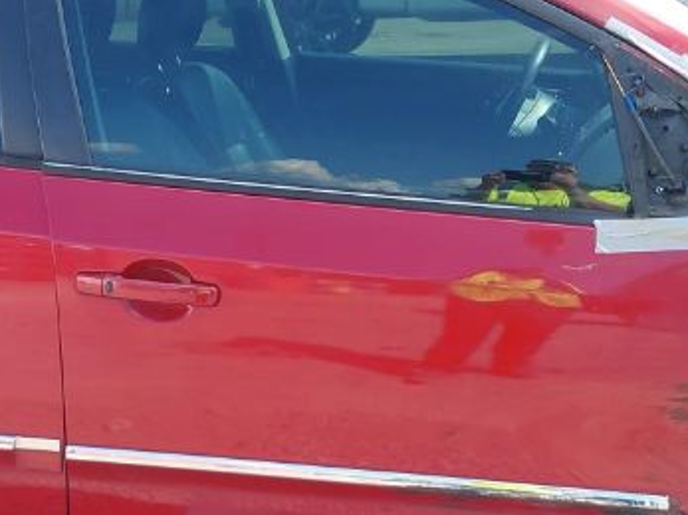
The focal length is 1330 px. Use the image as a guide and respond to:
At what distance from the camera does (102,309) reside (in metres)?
2.55

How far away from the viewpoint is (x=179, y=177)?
2577 millimetres

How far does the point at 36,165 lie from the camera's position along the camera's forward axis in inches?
103

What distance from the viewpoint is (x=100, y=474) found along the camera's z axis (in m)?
2.68

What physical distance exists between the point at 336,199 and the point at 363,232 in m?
0.09

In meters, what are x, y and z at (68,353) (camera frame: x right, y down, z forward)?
(-0.54, 0.19, 2.59)

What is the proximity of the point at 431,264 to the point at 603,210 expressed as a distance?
1.08ft

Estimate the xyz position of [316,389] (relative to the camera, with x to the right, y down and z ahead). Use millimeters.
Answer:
(-54, 253, 2534)

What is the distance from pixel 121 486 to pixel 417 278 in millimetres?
765

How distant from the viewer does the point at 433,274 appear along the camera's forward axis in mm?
2448

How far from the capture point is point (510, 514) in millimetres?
2564

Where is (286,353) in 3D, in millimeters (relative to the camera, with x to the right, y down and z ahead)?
(-110, 183, 2516)

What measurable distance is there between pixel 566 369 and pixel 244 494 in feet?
2.26

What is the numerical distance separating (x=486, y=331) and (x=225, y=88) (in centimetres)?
73

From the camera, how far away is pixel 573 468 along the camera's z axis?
2510 millimetres

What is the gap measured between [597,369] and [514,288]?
0.22 metres

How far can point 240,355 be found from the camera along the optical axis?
2531 millimetres

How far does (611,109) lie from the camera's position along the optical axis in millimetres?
2498
